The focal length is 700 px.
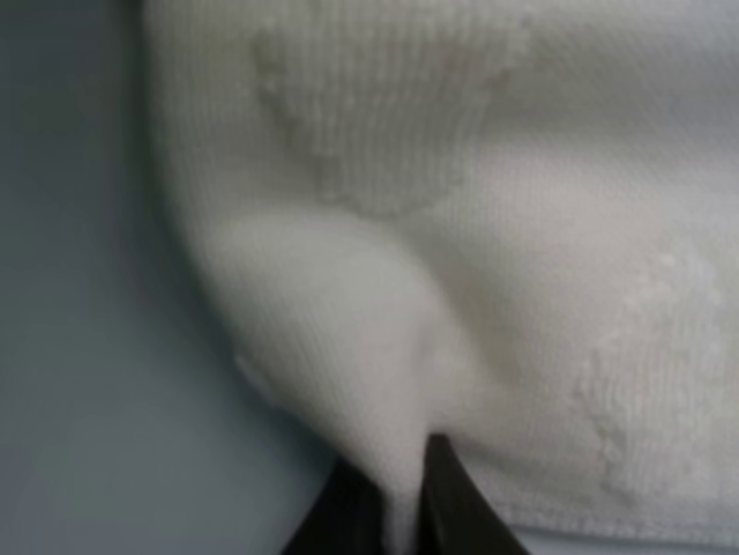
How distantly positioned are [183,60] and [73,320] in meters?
0.045

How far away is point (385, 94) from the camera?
98 mm

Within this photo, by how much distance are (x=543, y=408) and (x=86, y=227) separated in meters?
0.075

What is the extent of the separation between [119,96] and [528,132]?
60 mm

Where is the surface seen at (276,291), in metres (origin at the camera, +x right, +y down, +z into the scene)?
(-0.014, 0.002, 0.101)

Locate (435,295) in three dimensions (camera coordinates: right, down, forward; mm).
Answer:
(10, 2, 106)

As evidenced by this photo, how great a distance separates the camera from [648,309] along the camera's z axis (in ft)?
0.346

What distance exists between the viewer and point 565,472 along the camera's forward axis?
0.110 m

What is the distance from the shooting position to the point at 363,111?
0.322ft

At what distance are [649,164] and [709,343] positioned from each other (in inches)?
1.13

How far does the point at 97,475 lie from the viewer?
0.392 feet

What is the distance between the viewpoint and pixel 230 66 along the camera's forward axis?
0.098 meters

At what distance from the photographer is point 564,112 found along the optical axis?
0.101 metres

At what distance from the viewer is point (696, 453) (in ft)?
0.359

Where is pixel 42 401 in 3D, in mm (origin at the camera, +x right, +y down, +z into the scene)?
(-54, 20, 117)

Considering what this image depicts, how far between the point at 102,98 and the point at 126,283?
1.11 inches

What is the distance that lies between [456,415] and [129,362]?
0.174 ft

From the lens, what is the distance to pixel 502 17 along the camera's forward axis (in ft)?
0.311
